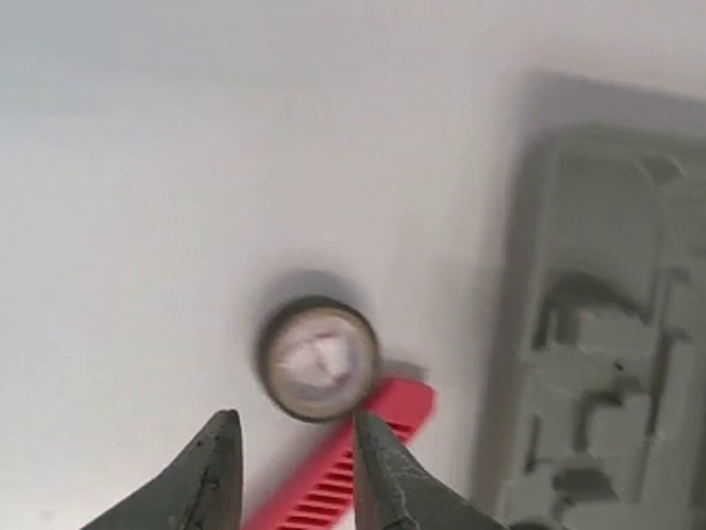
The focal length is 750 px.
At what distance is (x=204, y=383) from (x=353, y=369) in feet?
0.170

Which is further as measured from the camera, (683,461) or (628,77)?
(683,461)

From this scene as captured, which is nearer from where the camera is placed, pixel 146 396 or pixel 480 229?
pixel 146 396

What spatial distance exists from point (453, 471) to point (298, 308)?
9.6 cm

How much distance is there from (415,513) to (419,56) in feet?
0.653

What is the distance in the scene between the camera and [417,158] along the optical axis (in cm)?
26.6

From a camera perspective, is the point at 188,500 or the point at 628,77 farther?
the point at 628,77

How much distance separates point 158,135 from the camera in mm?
232

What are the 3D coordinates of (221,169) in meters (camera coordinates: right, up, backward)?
(-0.042, 0.030, -0.241)

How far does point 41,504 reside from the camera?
0.230 meters

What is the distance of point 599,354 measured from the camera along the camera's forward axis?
0.946 ft

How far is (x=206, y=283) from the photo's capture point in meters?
0.243

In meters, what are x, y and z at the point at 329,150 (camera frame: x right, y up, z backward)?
(-0.008, 0.037, -0.254)

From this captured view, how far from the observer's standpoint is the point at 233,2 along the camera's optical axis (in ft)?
0.777

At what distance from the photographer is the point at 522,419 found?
28.4 centimetres

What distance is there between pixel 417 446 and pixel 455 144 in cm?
11.1

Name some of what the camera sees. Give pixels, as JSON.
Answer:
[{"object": "small black ring", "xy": [317, 360]}]

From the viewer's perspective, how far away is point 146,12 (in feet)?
0.747
